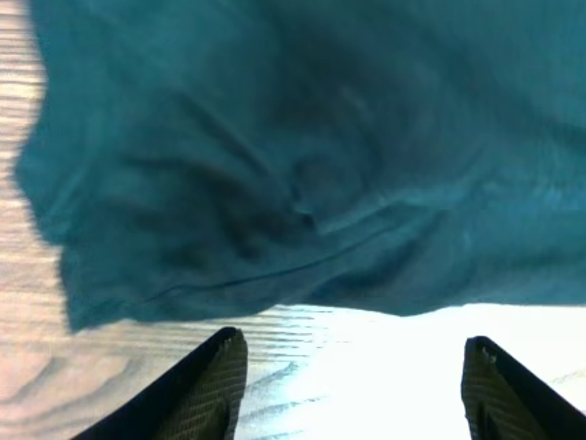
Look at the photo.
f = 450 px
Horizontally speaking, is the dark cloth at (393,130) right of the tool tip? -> yes
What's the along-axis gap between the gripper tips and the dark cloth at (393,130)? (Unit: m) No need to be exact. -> 0.08
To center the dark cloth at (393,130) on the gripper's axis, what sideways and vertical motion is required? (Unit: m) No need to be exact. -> 0.01 right, then 0.02 up
